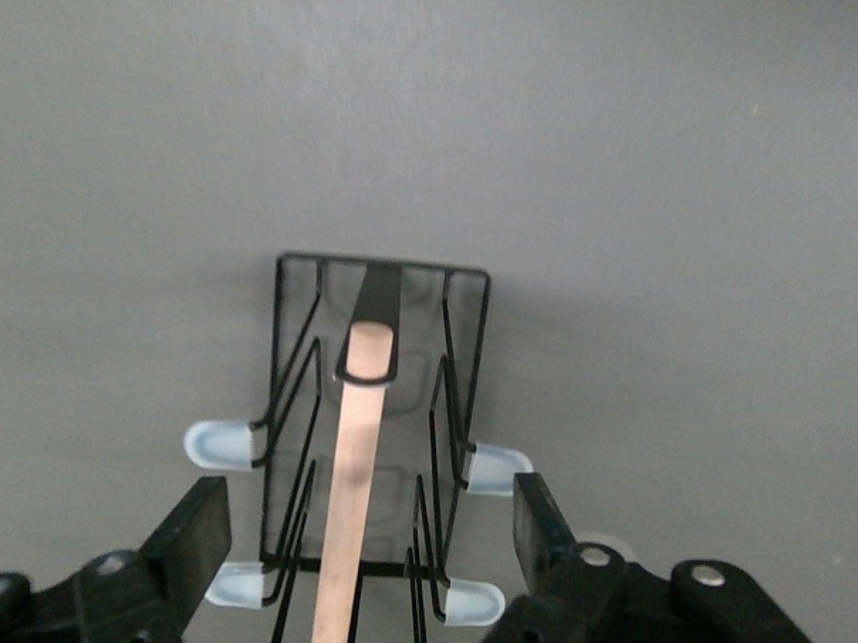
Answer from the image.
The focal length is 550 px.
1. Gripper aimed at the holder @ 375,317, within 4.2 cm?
No
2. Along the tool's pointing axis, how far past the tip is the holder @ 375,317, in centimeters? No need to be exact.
About 3 cm
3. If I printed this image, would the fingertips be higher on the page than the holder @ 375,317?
No
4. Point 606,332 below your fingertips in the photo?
No
